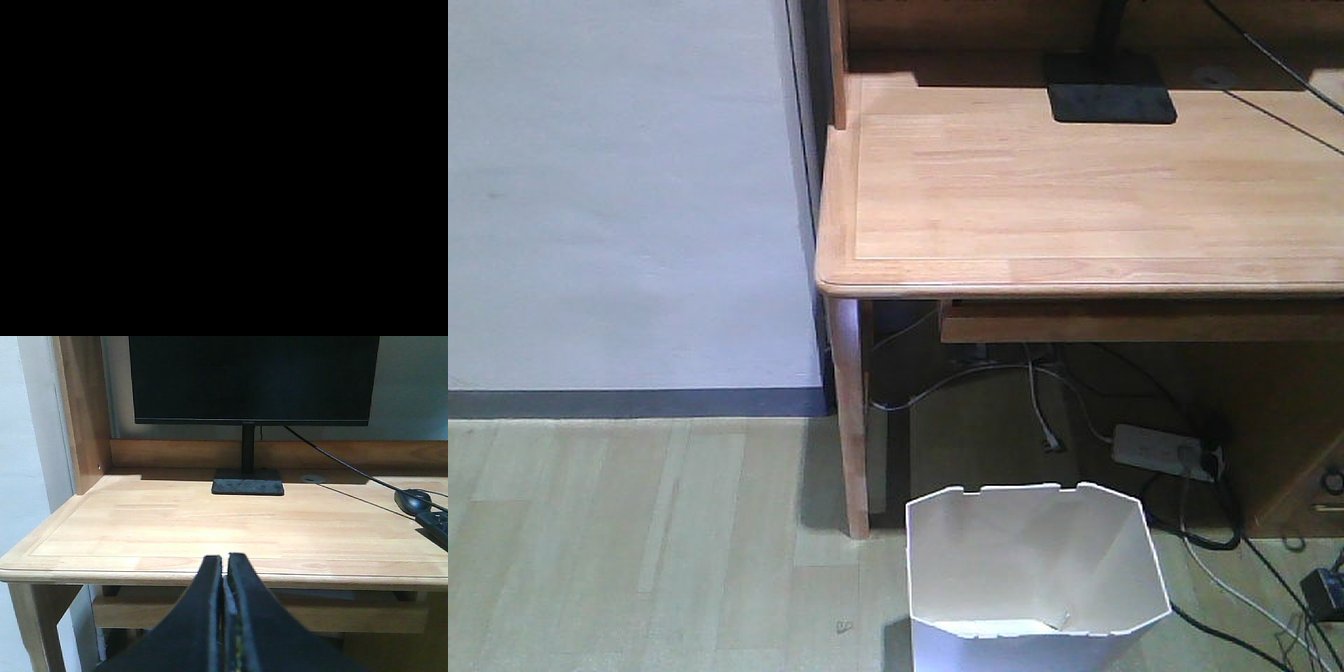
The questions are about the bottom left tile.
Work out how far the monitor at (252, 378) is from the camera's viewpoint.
77.6 cm
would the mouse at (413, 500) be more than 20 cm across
Nope
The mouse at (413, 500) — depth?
71.8 cm
